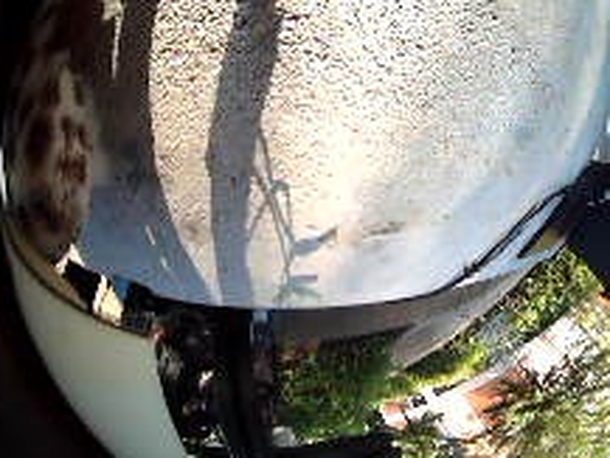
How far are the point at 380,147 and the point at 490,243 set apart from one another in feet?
0.78

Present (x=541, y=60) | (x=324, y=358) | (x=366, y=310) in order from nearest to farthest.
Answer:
(x=541, y=60) → (x=366, y=310) → (x=324, y=358)

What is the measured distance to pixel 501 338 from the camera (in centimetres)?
305.7

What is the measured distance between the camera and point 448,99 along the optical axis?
0.08 metres

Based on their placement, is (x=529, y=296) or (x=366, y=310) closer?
(x=366, y=310)

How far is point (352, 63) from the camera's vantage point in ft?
0.23

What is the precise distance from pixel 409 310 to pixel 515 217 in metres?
1.75

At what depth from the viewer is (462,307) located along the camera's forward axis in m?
2.21

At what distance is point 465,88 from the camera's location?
0.244 ft

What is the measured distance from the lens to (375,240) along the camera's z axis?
0.518 ft

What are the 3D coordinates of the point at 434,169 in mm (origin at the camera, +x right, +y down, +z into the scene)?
(81, -35, 115)

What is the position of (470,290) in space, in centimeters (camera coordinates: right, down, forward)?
(167.7, 78.3, 183.2)

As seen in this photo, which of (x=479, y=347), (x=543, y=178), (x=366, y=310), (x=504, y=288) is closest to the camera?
(x=543, y=178)

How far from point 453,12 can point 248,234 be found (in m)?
0.17

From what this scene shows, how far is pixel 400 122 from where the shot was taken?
9.0 centimetres

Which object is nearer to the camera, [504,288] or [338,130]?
[338,130]

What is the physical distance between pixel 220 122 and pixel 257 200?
0.149 feet

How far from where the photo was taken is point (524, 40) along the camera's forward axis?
0.04m

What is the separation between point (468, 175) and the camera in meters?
0.12

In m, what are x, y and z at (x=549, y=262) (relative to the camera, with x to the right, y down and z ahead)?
(4.103, 0.990, 2.155)

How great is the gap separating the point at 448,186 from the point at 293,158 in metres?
0.11
